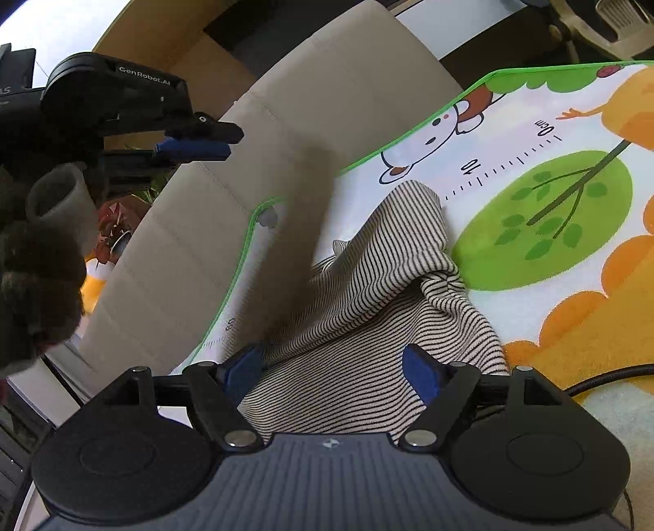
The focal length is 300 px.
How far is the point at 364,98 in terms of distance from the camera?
0.538 m

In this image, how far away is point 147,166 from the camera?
0.597 ft

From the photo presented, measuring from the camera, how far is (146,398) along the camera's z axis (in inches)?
2.65

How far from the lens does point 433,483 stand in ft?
0.141

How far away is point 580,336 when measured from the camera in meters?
0.100

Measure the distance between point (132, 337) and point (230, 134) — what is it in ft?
2.861

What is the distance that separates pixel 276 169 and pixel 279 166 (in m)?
0.010

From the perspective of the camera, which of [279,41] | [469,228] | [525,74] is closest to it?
[469,228]

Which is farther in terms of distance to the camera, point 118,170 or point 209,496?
point 118,170

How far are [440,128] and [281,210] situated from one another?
356 millimetres

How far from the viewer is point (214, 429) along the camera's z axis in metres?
0.059

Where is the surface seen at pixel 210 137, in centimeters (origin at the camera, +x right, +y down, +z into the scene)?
(-7.9, -9.4, 17.7)

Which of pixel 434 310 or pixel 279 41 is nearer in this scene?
pixel 434 310

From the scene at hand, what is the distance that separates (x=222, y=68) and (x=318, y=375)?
45.99 inches

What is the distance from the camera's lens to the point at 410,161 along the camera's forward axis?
472 mm

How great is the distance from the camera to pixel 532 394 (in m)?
0.073

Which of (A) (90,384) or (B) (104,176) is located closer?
(B) (104,176)

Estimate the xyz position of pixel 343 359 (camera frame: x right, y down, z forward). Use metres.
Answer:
(0.012, 0.062, 0.228)

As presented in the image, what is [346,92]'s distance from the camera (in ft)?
1.758

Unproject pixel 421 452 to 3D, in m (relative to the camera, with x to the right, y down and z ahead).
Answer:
(0.019, 0.035, 0.053)

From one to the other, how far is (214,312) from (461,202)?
65.2 centimetres

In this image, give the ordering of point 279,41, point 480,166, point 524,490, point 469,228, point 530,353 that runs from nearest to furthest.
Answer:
point 524,490 → point 530,353 → point 469,228 → point 480,166 → point 279,41

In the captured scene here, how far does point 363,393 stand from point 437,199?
172 mm
